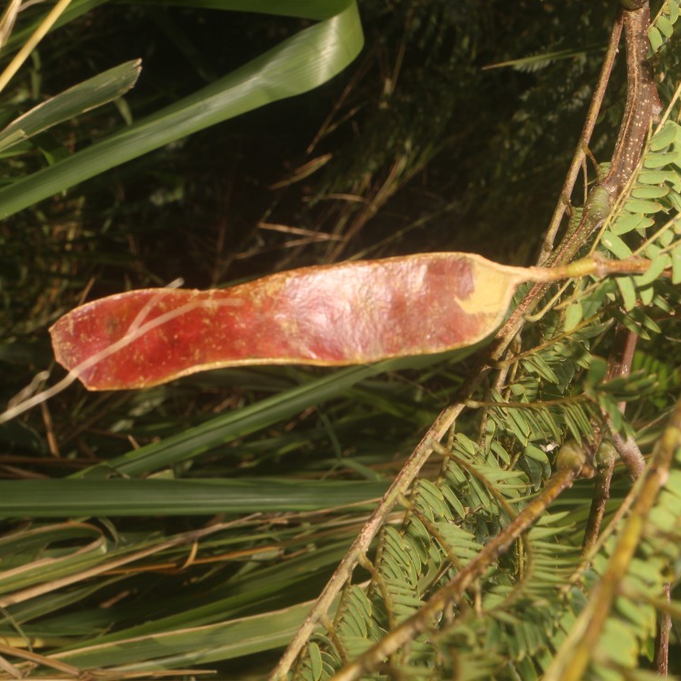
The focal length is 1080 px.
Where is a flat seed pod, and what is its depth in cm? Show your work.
Location: (290, 318)
Endpoints: (56, 349), (530, 276)
Apparent size = √((530 - 56)² + (349 - 276)²) = 480 px
True size ≈ 8.3 cm
Distance = focal length × true size / apparent size = 1080 × 8.3 / 480 = 18.7 cm
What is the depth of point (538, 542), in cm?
18.8
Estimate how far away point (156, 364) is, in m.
0.190
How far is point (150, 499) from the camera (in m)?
0.275
